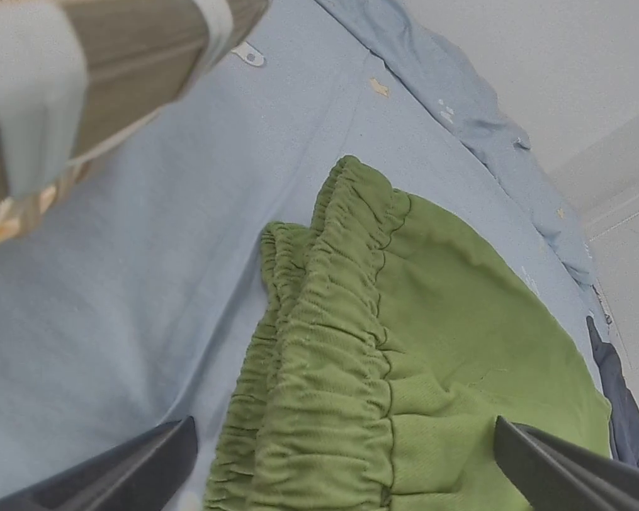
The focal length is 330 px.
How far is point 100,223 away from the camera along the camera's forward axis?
0.087 m

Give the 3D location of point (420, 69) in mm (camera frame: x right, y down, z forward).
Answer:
(146, -280, 435)

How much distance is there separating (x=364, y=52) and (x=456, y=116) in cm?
17.3

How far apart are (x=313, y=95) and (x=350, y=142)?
1.73 inches

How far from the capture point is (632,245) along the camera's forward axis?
0.860 metres

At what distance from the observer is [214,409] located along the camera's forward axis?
0.082 m

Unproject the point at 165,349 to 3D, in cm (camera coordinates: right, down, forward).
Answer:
(-4.2, 2.5, 8.2)

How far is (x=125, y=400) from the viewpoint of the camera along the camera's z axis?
7.0cm

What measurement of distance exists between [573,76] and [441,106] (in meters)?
1.350

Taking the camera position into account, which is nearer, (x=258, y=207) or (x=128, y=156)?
(x=128, y=156)

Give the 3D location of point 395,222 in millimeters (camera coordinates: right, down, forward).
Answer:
(27, -12, 114)

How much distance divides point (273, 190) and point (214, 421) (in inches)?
3.83

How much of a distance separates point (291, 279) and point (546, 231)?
0.660 m

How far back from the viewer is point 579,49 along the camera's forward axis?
104.5 centimetres

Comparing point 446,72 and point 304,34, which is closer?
point 304,34

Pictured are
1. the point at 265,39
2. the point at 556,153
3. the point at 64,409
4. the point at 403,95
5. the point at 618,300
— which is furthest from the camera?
the point at 556,153

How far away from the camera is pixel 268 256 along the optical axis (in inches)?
4.58

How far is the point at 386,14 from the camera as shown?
16.48 inches

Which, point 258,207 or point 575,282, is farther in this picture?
point 575,282

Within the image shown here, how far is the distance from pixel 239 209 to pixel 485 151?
1.607 feet

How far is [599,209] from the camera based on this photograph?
3.430ft

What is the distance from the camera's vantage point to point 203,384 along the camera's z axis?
0.084 meters

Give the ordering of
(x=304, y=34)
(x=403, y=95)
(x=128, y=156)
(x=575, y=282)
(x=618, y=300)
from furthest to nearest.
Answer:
(x=618, y=300), (x=575, y=282), (x=403, y=95), (x=304, y=34), (x=128, y=156)
